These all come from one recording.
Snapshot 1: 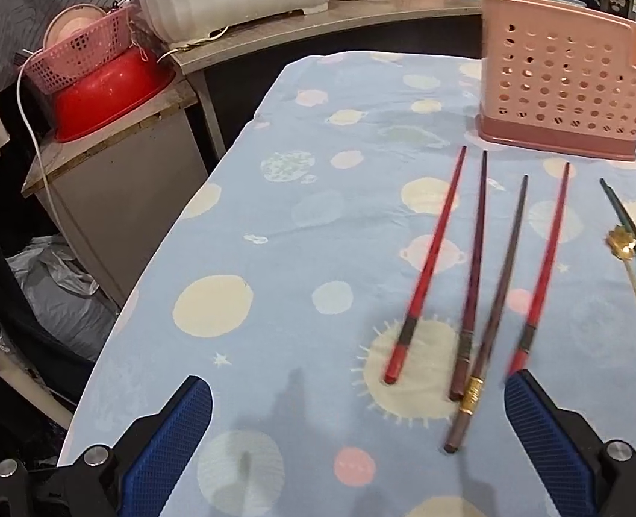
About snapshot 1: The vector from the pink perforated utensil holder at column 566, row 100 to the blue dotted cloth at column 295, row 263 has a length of 28.7 centimeters.
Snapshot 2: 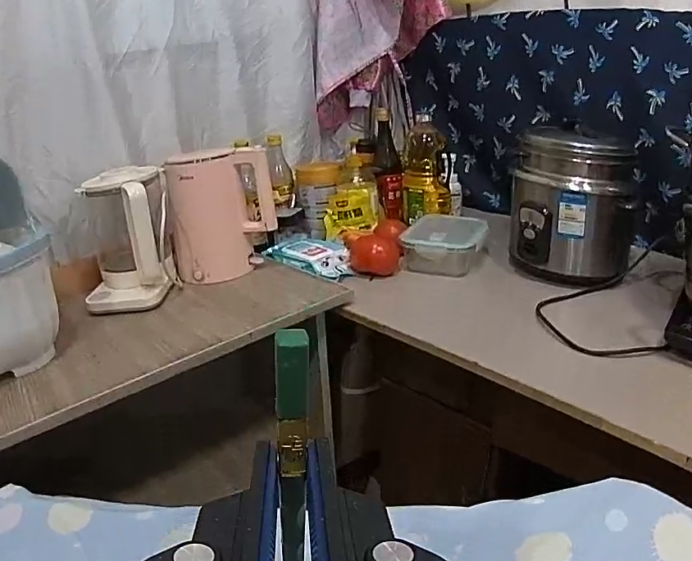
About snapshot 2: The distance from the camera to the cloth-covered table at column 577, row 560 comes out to 35.4 centimeters.
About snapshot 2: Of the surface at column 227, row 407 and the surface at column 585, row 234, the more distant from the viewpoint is the surface at column 227, row 407.
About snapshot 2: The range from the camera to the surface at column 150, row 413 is 106.0 centimeters.
